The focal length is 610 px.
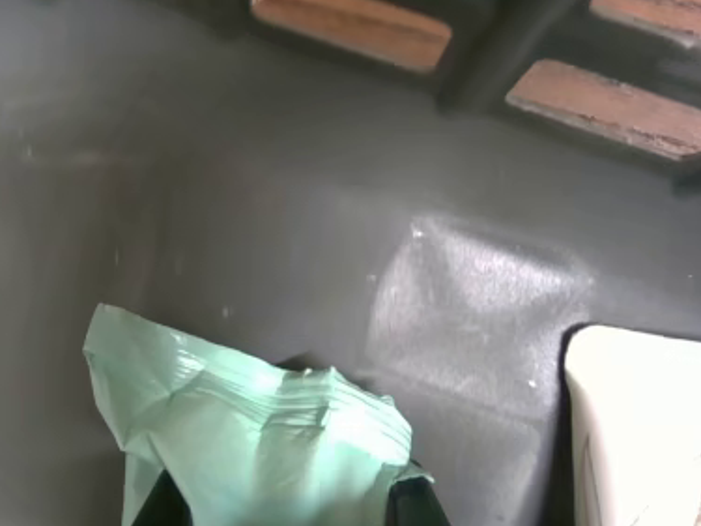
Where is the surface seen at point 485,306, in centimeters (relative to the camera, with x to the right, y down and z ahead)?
(2.1, 0.7, 10.0)

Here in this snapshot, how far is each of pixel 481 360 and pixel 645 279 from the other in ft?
0.091

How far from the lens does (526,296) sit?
100 millimetres

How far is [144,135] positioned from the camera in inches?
3.76

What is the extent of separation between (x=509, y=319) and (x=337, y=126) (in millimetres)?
41

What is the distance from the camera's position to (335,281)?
99 millimetres

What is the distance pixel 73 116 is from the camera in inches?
3.71

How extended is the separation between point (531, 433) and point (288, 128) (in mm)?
62

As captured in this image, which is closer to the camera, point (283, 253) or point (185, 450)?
point (185, 450)

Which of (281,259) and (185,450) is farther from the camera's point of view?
(281,259)

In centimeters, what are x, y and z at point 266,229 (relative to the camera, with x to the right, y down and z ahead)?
(-1.4, -0.5, 9.8)

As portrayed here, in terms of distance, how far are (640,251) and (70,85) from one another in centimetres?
9.2

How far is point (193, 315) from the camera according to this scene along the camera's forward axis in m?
0.097

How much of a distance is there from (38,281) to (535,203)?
0.264 feet

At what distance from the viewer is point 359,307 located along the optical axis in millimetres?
99

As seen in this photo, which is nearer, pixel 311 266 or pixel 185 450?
pixel 185 450

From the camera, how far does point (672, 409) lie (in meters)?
0.091

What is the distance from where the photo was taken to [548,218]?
0.097 m

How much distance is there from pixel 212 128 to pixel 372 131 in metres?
0.025

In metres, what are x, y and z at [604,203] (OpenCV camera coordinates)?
(0.037, -0.009, 0.094)

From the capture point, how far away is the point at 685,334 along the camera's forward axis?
0.101 metres
